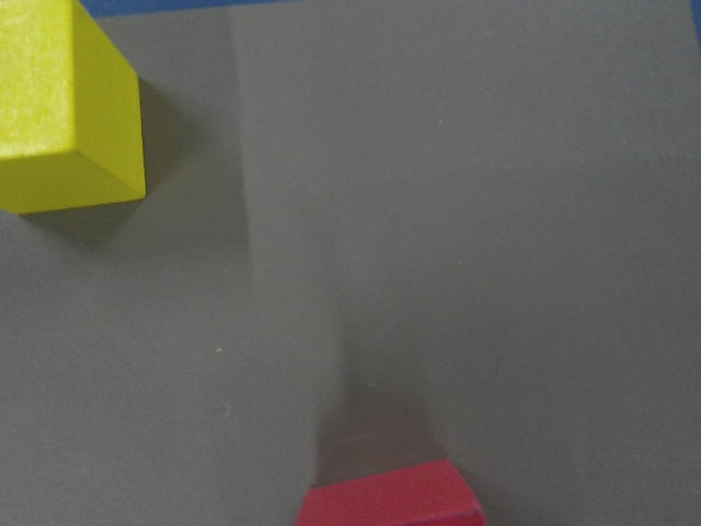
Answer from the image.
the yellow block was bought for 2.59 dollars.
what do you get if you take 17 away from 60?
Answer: 43
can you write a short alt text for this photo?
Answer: a yellow block and part of a red block on a plain grey surface with blue at the edges.
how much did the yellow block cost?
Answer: it cost 2.59 dollars.
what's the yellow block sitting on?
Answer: a grey surface
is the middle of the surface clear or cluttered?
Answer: it's mostly clear, with just a few tiny specks and some shadows.
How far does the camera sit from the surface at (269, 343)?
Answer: The distance from the camera to the surface at (269, 343) is 0.18 metres.
